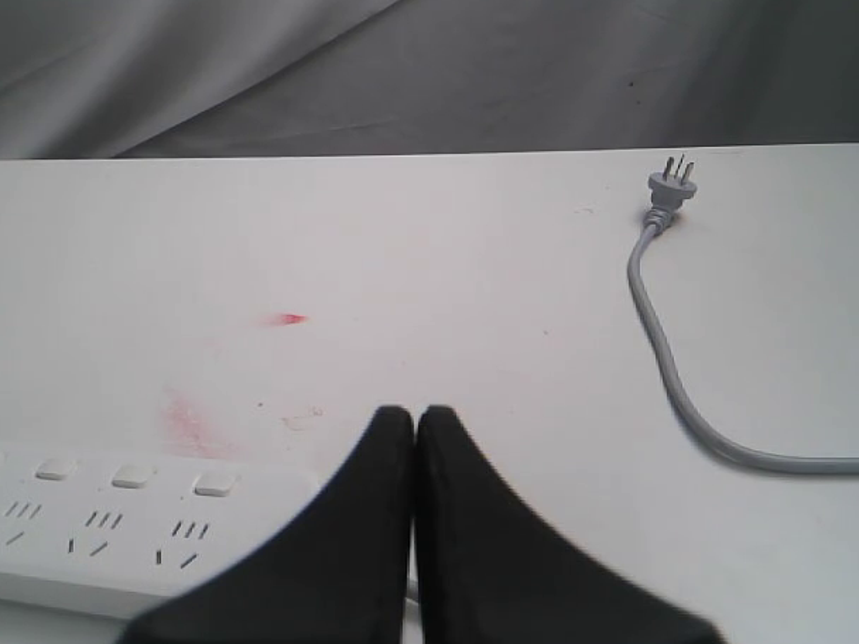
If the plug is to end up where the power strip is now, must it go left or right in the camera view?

left

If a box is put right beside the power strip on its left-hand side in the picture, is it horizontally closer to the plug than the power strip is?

no

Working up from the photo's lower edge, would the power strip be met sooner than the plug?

yes

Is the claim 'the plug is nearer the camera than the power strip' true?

no

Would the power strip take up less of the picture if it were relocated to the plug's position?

yes

